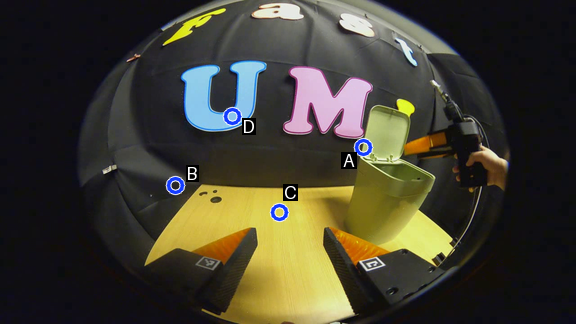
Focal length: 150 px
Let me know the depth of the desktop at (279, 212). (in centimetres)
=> 53
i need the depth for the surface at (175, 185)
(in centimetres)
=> 59
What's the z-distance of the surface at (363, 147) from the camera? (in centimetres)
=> 40
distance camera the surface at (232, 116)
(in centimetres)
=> 46
